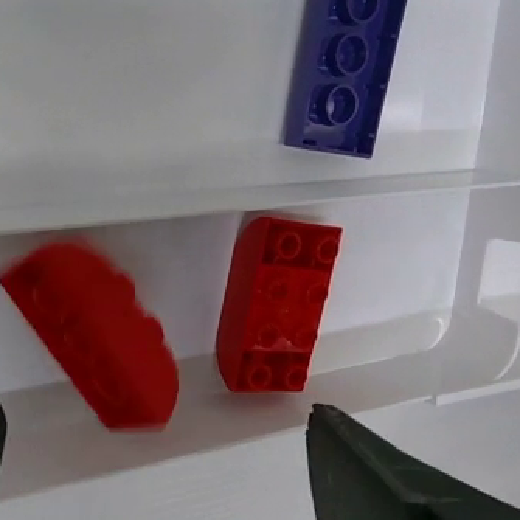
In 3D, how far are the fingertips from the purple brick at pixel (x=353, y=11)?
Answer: 14.9cm
